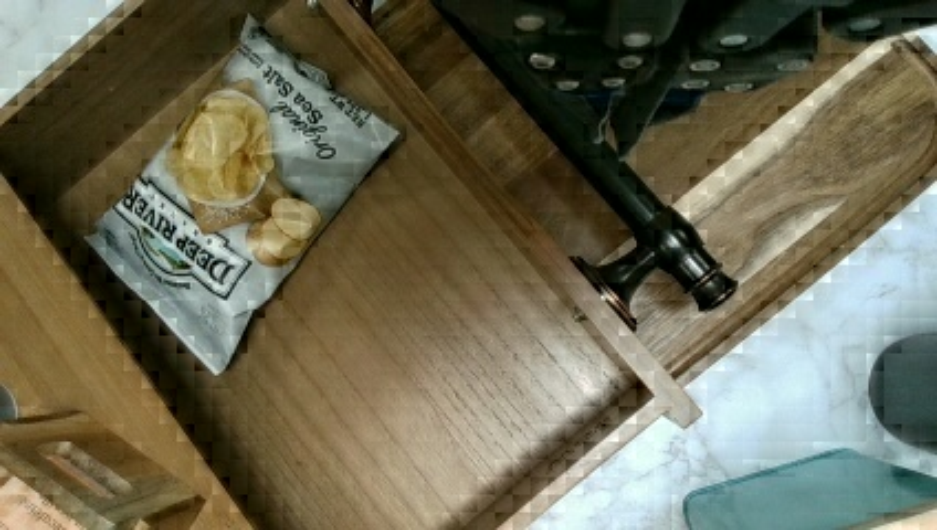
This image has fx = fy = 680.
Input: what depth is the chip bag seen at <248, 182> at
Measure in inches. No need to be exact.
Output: It's roughly 16 inches from the lens.
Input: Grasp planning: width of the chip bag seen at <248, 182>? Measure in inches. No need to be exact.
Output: My estimate is 4 inches.
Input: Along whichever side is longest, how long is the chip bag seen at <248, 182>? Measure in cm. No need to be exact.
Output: That's around 17 centimeters.
